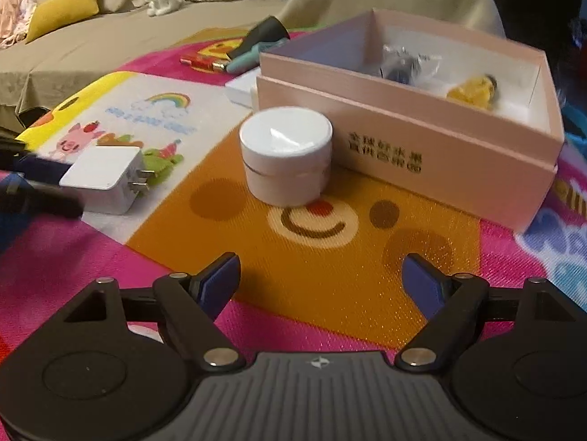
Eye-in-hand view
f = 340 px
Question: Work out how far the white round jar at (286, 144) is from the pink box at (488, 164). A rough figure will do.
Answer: 11 cm

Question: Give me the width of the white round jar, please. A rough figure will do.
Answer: 5 cm

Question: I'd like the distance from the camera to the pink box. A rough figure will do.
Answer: 17 cm

